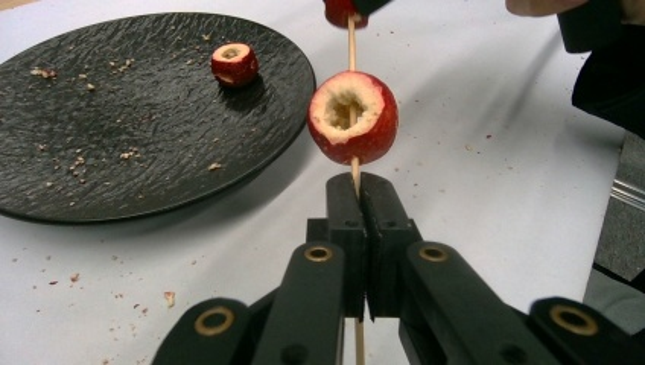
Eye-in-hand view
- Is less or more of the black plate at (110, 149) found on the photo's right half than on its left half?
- Less.
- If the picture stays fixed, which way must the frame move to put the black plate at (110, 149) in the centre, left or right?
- Left.
